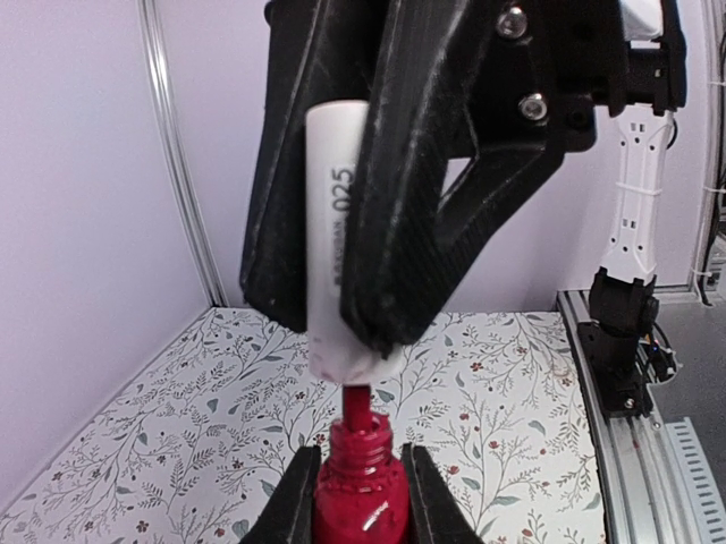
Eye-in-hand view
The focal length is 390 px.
Distance, please: fingertips to the red-coated brush stem at (356, 405). Answer: About 3.7 cm
The white cap at (340, 238): how do the jaws need to move on all three axes to get there? Answer: 0.3 cm left, then 6.7 cm up, then 1.0 cm back
How long is a straight line from the fingertips to the small red bottle at (361, 504)? Answer: About 3.2 cm
